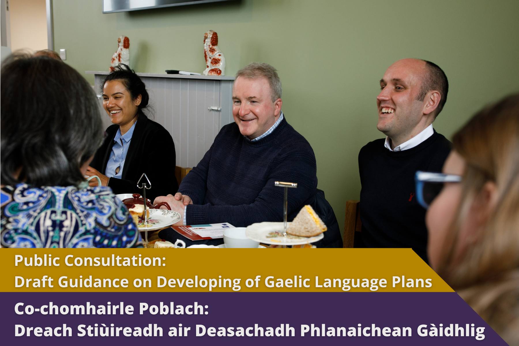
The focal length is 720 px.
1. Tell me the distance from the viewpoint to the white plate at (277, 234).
2.00 m
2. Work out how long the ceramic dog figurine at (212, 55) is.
0.25 m
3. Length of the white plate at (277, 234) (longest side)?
0.22 m
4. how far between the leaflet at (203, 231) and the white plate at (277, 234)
0.50 m
